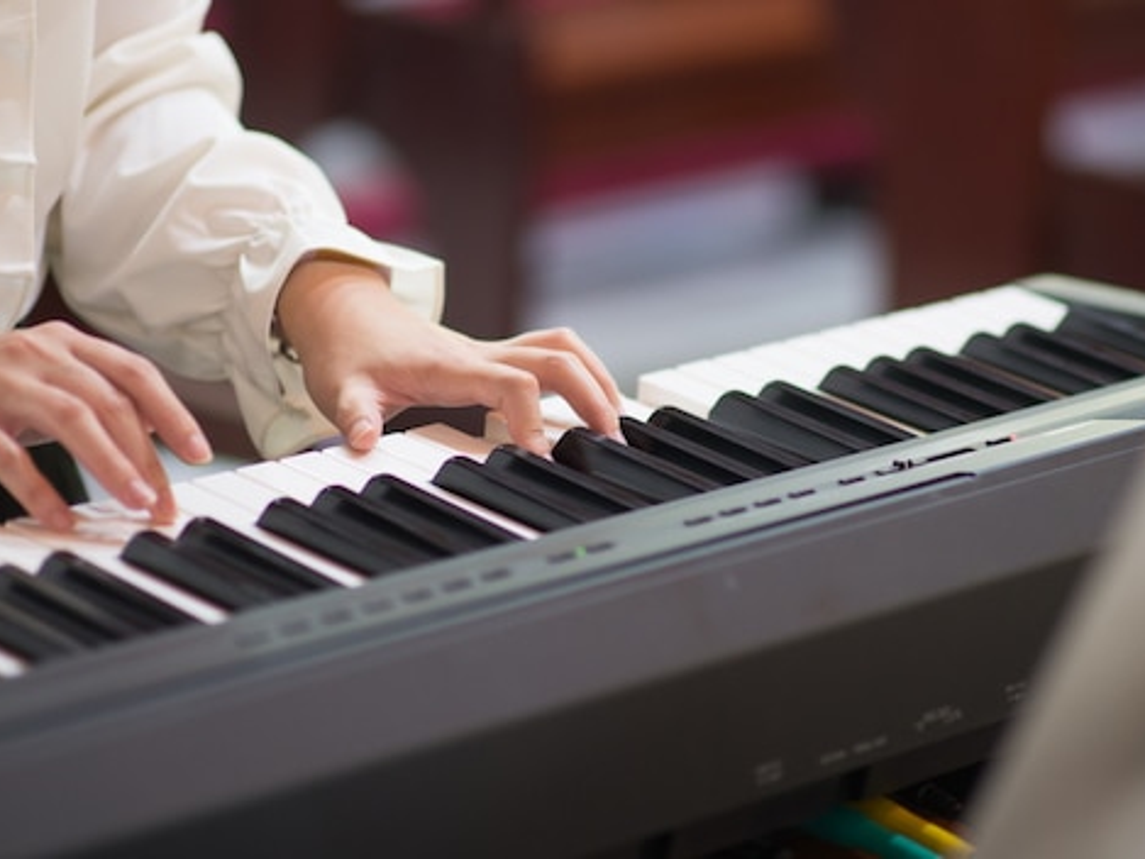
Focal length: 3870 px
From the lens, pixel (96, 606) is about 64.4 in away.
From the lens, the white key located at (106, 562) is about 66.3 in away.
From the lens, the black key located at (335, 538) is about 67.0 in away.
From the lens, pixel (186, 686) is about 60.4 in away.
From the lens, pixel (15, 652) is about 62.5 in away.
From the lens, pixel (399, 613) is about 62.7 in away.
